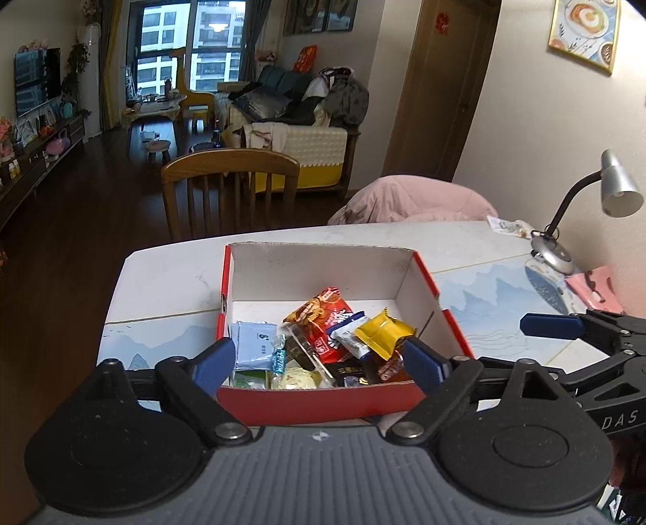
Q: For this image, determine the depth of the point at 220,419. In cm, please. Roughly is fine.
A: That's 6 cm.
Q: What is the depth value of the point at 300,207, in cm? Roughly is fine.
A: It's about 214 cm away.
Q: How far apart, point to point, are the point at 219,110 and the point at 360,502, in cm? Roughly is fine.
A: 405 cm
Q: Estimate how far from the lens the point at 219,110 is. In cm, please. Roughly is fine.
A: Somewhere near 330 cm.
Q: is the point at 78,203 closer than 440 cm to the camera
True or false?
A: true
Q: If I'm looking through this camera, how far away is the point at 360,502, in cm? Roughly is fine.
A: Roughly 4 cm.
